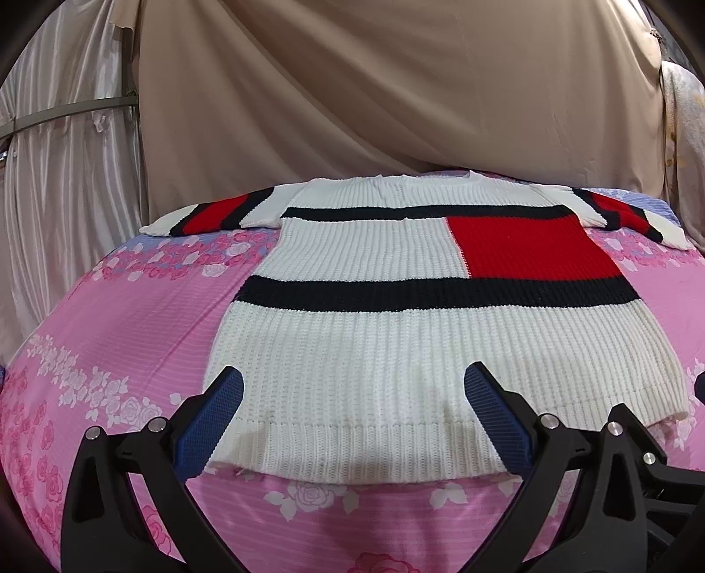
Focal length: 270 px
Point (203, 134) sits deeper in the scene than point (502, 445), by 449 mm.
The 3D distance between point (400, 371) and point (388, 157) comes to 534 mm.
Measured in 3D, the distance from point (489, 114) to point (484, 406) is 560 mm.
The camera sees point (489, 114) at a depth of 411 mm.
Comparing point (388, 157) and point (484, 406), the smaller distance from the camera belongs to point (484, 406).
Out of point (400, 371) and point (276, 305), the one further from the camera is point (276, 305).
